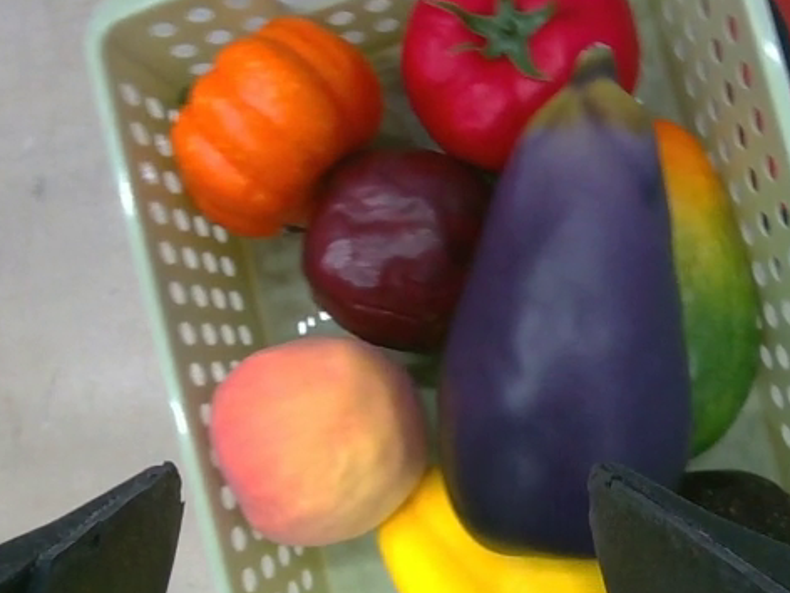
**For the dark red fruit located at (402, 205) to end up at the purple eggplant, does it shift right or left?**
right

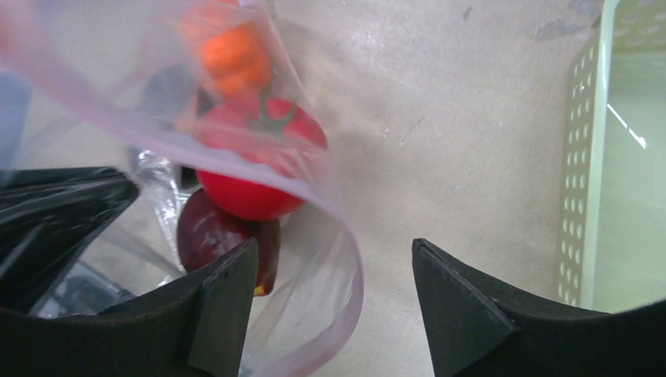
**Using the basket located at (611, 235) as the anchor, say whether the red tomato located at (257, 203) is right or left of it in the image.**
left

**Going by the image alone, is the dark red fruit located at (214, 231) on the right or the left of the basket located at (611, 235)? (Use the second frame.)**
left

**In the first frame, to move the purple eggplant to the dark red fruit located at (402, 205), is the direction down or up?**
up

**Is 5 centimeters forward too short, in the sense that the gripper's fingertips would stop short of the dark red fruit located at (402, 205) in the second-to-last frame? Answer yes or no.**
yes

